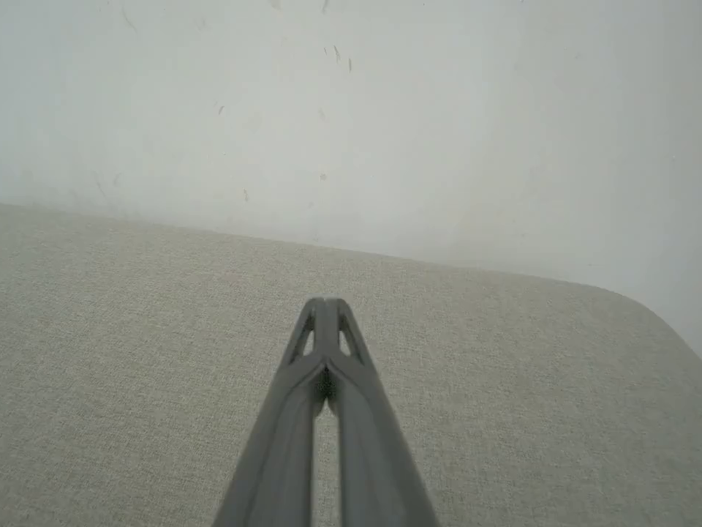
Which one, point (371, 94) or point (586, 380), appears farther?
point (371, 94)

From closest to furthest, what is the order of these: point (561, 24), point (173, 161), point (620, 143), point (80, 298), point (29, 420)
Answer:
point (29, 420) → point (80, 298) → point (561, 24) → point (620, 143) → point (173, 161)

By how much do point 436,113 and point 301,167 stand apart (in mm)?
199

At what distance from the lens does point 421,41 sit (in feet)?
1.38

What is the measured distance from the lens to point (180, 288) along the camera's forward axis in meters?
0.33

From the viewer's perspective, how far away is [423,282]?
0.40 meters

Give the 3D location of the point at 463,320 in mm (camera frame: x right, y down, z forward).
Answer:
(106, 55, 348)

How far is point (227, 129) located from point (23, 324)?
352 mm

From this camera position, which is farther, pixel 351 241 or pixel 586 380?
pixel 351 241

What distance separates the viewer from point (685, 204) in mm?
497

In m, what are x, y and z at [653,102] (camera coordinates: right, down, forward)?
(0.354, -0.188, 0.429)

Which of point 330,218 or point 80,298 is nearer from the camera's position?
point 80,298

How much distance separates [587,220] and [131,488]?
1.964 feet

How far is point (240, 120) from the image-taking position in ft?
1.63

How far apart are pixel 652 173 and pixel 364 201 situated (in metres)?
0.38

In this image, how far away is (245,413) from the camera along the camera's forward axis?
0.23 m

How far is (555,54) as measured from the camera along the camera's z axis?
41.3cm

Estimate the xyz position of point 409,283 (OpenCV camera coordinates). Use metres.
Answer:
(0.062, 0.022, 0.395)

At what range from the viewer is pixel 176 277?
1.131 feet

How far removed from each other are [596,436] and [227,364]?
27.0 cm

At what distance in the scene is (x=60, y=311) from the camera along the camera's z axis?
28.3 cm

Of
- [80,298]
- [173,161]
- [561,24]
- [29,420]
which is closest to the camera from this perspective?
[29,420]

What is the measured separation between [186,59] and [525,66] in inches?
16.68
